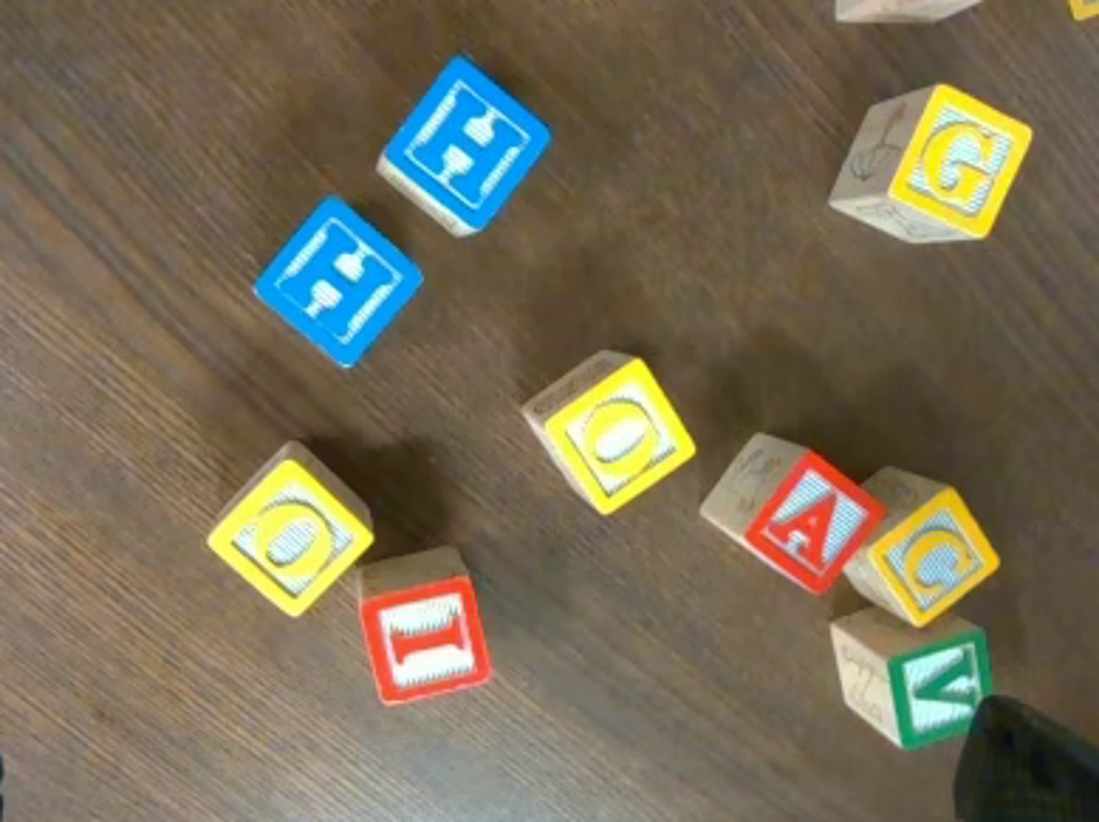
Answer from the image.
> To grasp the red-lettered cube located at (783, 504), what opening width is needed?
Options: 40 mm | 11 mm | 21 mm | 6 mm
40 mm
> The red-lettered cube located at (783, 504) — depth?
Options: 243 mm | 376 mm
243 mm
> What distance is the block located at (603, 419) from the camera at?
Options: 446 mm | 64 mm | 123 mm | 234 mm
234 mm
